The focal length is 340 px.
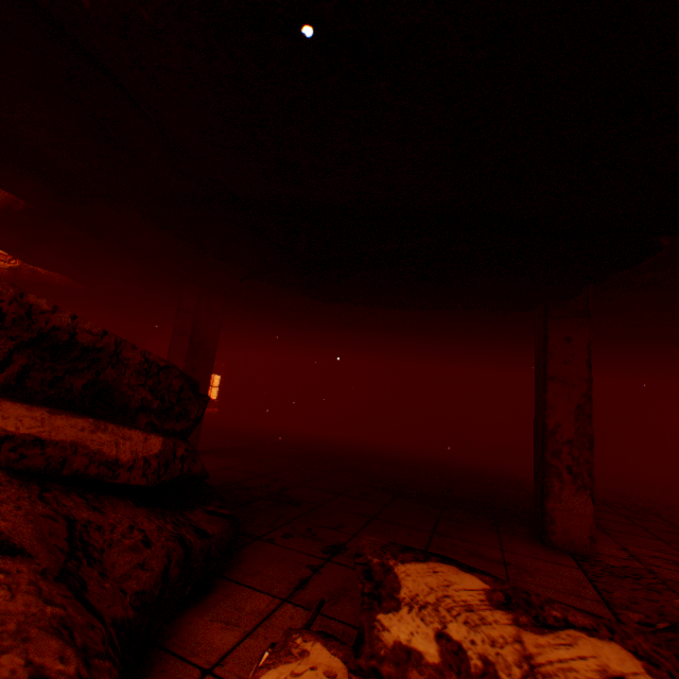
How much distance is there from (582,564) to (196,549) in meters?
2.95

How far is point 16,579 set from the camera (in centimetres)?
79

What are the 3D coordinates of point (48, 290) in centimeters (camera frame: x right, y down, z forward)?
(-582, -99, 679)

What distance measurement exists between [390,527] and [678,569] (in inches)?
95.5

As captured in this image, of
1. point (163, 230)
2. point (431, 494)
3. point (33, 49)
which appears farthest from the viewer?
point (431, 494)

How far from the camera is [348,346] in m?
9.49

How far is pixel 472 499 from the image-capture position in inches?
178

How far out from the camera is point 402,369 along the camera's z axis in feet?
38.3

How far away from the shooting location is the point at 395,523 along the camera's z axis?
10.3 ft

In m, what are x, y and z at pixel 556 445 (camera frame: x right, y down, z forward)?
(2.03, 0.99, 3.18)

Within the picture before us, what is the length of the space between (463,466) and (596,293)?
5.11m

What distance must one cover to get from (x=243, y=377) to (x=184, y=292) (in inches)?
355

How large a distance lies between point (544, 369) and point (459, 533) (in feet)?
5.76

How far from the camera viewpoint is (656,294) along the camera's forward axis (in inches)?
148

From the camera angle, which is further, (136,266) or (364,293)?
(136,266)

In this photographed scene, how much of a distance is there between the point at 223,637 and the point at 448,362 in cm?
948

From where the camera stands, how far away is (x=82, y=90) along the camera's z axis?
1.73 metres

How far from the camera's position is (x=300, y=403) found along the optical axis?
12773mm

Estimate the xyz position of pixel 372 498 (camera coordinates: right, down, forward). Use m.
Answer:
(0.39, 1.85, 3.96)

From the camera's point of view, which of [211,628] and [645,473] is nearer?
[211,628]

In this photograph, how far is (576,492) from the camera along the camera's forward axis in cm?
304

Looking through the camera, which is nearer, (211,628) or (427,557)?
(427,557)

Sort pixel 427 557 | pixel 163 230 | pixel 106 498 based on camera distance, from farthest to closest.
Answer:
pixel 163 230
pixel 106 498
pixel 427 557
